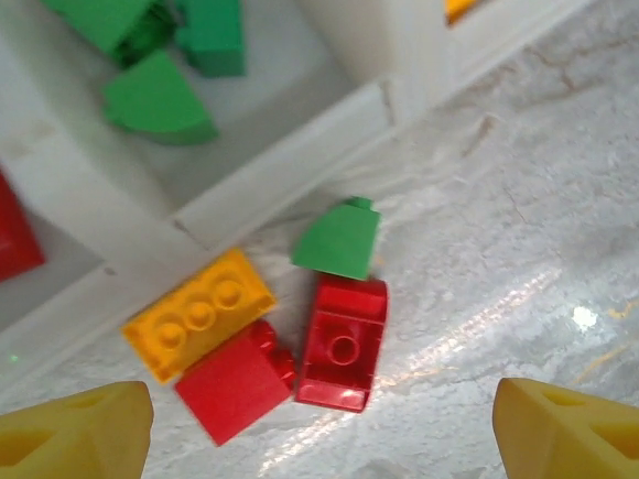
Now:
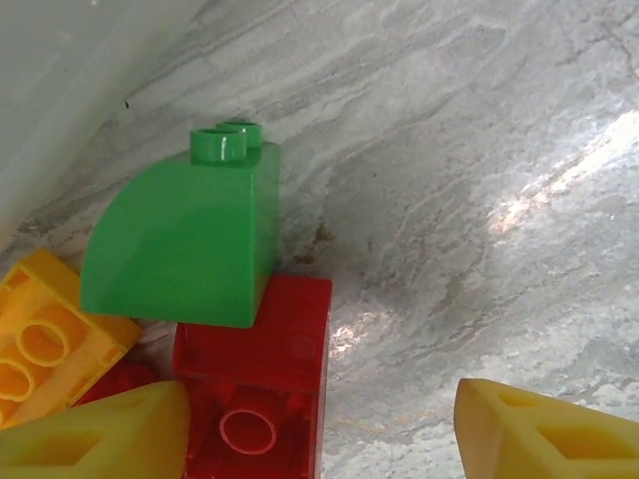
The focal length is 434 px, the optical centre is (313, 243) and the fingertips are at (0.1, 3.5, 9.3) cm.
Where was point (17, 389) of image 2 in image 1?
[202, 322]
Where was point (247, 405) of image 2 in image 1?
[346, 334]
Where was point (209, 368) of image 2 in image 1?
[334, 308]
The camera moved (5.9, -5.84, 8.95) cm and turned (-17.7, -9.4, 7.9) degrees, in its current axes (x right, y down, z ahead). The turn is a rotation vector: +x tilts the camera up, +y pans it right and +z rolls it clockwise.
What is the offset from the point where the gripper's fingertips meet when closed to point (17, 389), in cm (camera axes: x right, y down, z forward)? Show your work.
In image 1: (202, 322)
Lens distortion: small
Corrected for the turn = (202, 322) rotated by (17.7, 9.4, -7.9) degrees = (279, 196)
Shift in x = 279 - 17 = 262 px
Pixels from centre = 279 - 313 = -34 px
Depth = (focal length * move right - pixels from centre * move ahead) / shift = (434 * 5.9 - (-34) * 8.95) / 262 = (2560.6 - (-304.3)) / 262 = 2864.9 / 262 = 10.9 cm
Right of the camera ≈ -7.6 cm
Down from the camera ≈ 3.7 cm
Offset = (right, down, depth) - fingertips = (-7.6, 3.7, 10.9) - (0.1, 3.5, 9.3) = (-7.7, 0.2, 1.6) cm
Between the fingers? no
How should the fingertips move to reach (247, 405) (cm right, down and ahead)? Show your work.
In image 1: (346, 334)
Lens distortion: small
Corrected for the turn = (346, 334) rotated by (17.7, 9.4, -7.9) degrees = (422, 189)
Shift in y = 189 - 405 = -216 px
Pixels from centre = 189 - 243 = -54 px
Depth = (focal length * move down - pixels from centre * move ahead) / shift = (434 * (-5.84) - (-54) * 8.95) / (-216) = (-2534.56 - (-483.3)) / (-216) = -2051.26 / (-216) = 9.5 cm
Right of the camera = (x - centre x) * depth / focal length = (247 - 313) * 9.5 / 434 = -1.4 cm
Down from the camera = (y - centre y) * depth / focal length = (405 - 243) * 9.5 / 434 = 3.5 cm
Offset = (right, down, depth) - fingertips = (-1.4, 3.5, 9.5) - (0.1, 3.5, 9.3) = (-1.5, 0.0, 0.2) cm
Between the fingers? yes
